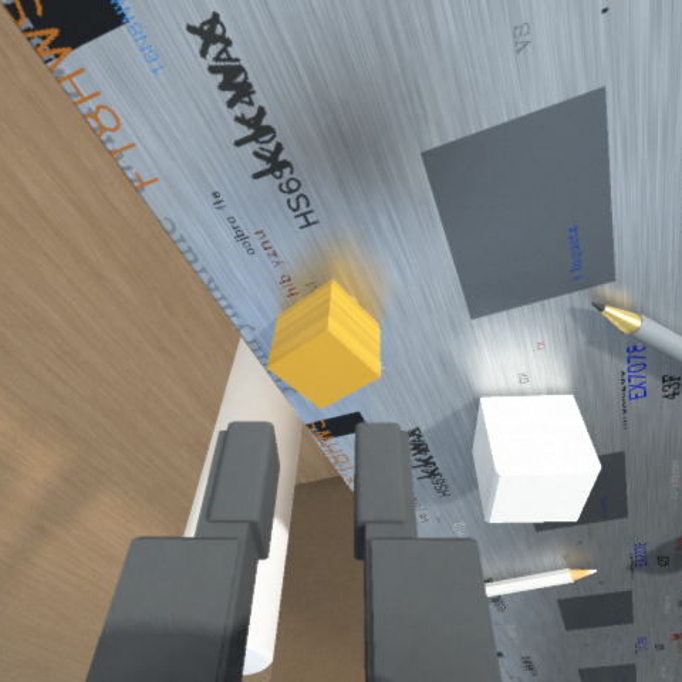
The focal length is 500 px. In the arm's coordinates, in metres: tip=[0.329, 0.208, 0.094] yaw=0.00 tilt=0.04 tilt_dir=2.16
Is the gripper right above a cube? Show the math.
Cube: at (326, 345)
Going straight down, the gripper lands at: (326, 334)
Offset right in the image ≈ 0.000 m
Offset up in the image ≈ -0.005 m
Image right, in the arm's axes = (cos(yaw), sin(yaw)) = (cos(0.00), sin(0.00)) = (1.000, 0.000)
Image up, in the arm's axes = (-sin(yaw), cos(yaw)) = (0.000, 1.000)
Move = offset right × image right + offset up × image up = 0.000 × (1.000, 0.000) + (-0.005) × (0.000, 1.000) = (0.000, -0.005) m
New position = tip + move = (0.329, 0.208) + (0.000, -0.005) = (0.329, 0.203) m
Distance to move = √(0.000² + (-0.005)²) = 0.005 m
Lined up (within 0.02 m)? 0.005 < 0.02, so yes
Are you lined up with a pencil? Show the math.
Pencil: at (534, 581)
Going straight down, the gripper lands at: (326, 334)
Offset right in the image ≈ 0.124 m
Offset up in the image ≈ -0.218 m
Image right, in the arm's axes = (cos(yaw), sin(yaw)) = (cos(0.00), sin(0.00)) = (1.000, 0.000)
Image up, in the arm's axes = (-sin(yaw), cos(yaw)) = (0.000, 1.000)
Move = offset right × image right + offset up × image up = 0.124 × (1.000, 0.000) + (-0.218) × (0.000, 1.000) = (0.124, -0.218) m
New position = tip + move = (0.329, 0.208) + (0.124, -0.218) = (0.453, -0.010) m
Distance to move = √(0.124² + (-0.218)²) = 0.251 m
Lined up (within 0.02 m)? 0.251 ≥ 0.02, so no
